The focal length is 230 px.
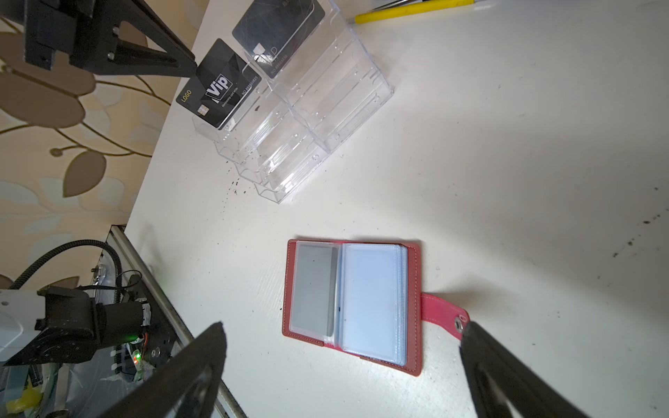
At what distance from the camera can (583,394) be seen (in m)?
0.15

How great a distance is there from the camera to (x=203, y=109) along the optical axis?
28.3cm

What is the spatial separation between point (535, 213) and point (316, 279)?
0.671 feet

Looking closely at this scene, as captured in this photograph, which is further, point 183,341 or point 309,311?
point 183,341

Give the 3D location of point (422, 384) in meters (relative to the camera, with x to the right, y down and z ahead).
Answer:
(0.070, 0.141, 0.197)

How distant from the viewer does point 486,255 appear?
190mm

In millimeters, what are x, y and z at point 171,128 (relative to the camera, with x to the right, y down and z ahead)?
(-362, -155, 505)

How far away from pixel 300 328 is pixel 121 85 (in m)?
0.67

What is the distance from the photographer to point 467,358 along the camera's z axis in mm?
94

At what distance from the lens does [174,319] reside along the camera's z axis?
398mm

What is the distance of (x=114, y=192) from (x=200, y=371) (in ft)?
2.46

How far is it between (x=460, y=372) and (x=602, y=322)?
99 mm

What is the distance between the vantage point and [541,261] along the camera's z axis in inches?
6.82

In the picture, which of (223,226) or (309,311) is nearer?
(309,311)

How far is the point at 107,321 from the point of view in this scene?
1.234 ft

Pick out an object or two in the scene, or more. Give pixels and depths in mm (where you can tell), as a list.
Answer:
- card holder [366,300]: 226 mm
- clear tray [325,120]

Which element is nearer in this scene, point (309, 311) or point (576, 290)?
point (576, 290)

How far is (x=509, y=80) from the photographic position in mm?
204
